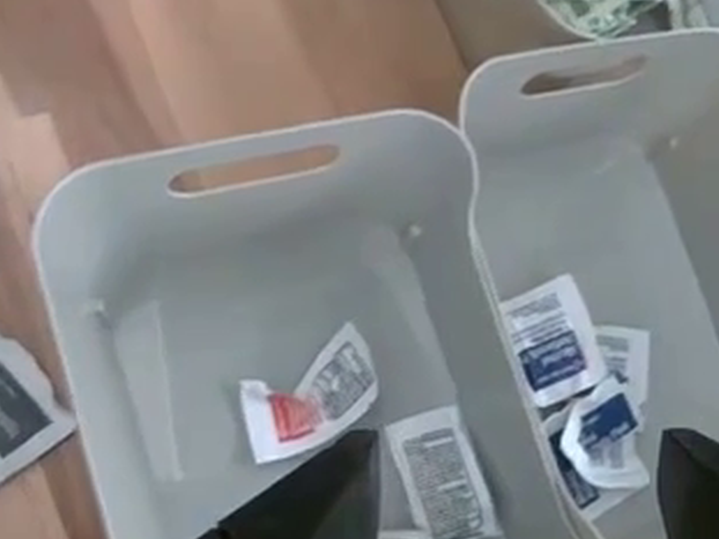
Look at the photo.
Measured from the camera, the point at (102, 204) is 24.2 centimetres away.
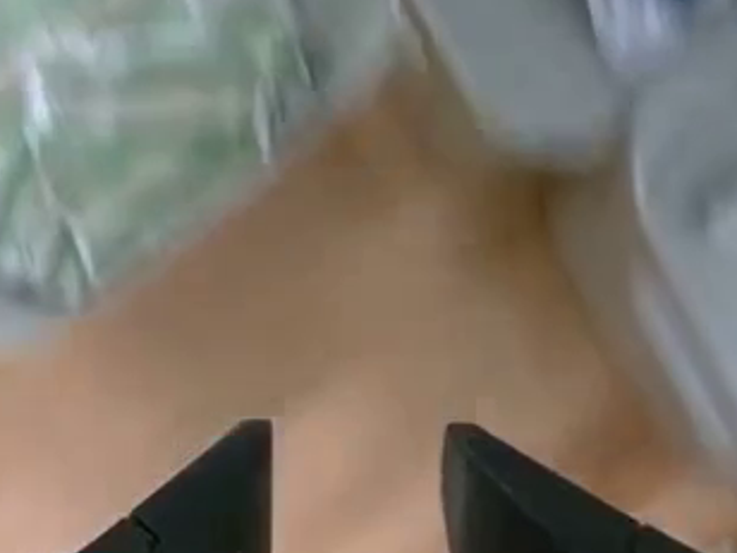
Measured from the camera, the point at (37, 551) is 24.6 centimetres away.
